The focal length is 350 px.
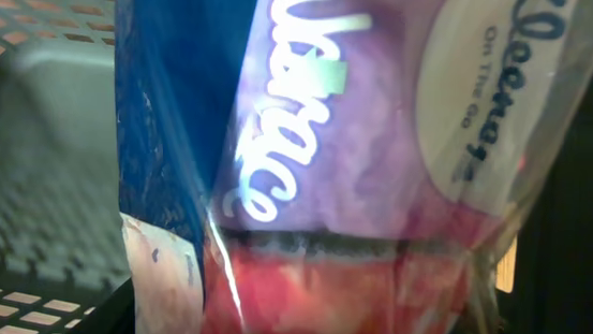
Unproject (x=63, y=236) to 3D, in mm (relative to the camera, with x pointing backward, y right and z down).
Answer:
(-318, -218, 65)

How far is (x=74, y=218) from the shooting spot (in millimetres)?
319

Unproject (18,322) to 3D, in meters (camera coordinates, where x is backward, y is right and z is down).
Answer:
(-0.256, -0.210, 0.118)

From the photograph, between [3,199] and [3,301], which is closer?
[3,301]

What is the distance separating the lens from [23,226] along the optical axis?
0.32 metres

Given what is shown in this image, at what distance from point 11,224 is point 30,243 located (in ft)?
0.09

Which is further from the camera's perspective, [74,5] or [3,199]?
[3,199]

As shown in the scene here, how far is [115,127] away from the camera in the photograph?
0.33 meters

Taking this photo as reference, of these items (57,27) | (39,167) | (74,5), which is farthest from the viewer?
(39,167)

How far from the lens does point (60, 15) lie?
276 mm

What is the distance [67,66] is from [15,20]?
5.2cm

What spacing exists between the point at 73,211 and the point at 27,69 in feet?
0.49

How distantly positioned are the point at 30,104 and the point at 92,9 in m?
0.14

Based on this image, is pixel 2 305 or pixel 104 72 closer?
pixel 2 305

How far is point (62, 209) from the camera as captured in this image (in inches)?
12.61

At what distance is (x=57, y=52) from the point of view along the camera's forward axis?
1.080 ft

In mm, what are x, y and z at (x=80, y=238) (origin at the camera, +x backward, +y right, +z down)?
(-318, -201, 67)

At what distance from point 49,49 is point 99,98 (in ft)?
0.23

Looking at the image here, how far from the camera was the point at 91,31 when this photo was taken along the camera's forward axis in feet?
0.98

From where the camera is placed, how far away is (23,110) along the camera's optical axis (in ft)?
1.07

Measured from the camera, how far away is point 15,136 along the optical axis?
326 millimetres

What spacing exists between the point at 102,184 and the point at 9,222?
9.7 cm

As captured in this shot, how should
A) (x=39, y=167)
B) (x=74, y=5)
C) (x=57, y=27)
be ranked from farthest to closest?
(x=39, y=167) → (x=57, y=27) → (x=74, y=5)
